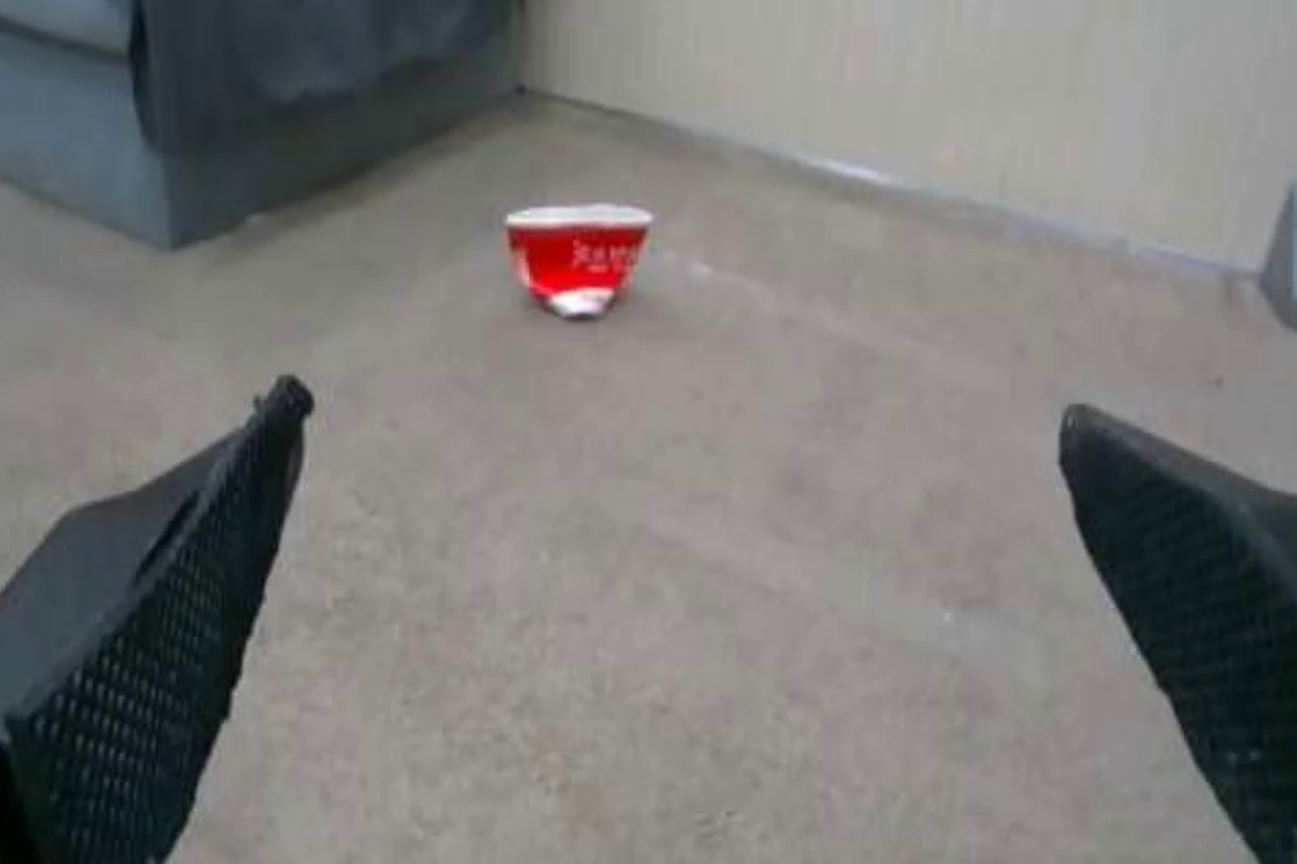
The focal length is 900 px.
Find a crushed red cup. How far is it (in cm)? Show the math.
Location: (577, 253)
Endpoints: (513, 261), (635, 261)
Span in the image = 635 − 513 = 122 px
Physical span ≈ 13.2 cm
Depth = focal length × physical span ÷ span in the image = 900 × 13.2 ÷ 122 = 97.4 cm
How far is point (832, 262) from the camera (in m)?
1.123
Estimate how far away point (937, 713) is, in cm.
57.2
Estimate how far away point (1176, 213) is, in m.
1.227
